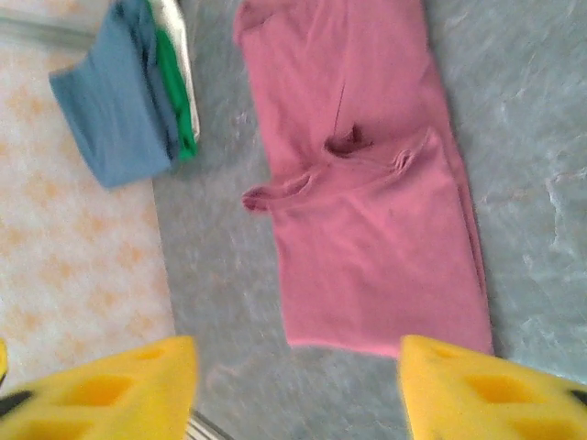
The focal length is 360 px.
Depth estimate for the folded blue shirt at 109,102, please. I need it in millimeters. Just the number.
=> 497
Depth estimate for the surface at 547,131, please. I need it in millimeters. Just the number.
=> 223
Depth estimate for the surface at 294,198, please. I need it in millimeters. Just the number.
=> 336
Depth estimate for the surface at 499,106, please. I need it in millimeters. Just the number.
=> 239
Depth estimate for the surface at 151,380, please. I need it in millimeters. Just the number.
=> 68
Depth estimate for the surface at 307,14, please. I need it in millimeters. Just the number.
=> 332
